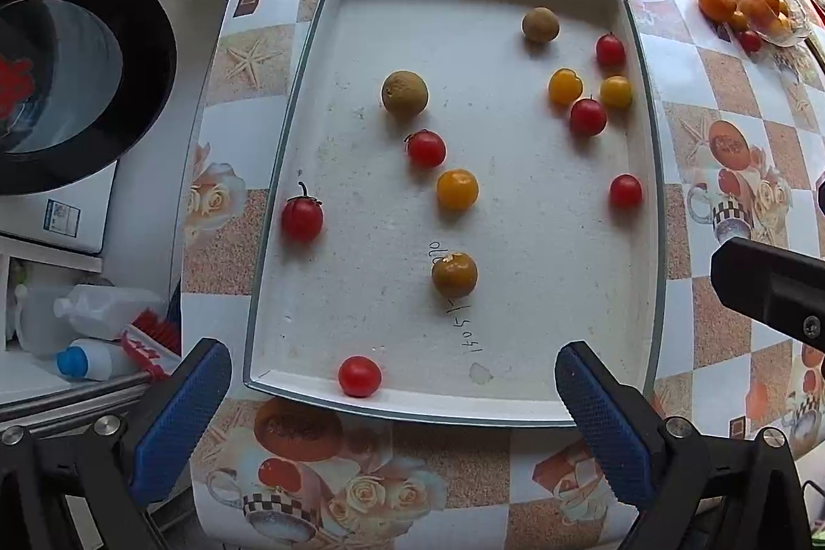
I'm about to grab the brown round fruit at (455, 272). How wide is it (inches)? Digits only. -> 1
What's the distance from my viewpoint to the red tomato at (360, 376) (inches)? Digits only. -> 7
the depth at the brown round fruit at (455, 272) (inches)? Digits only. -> 7
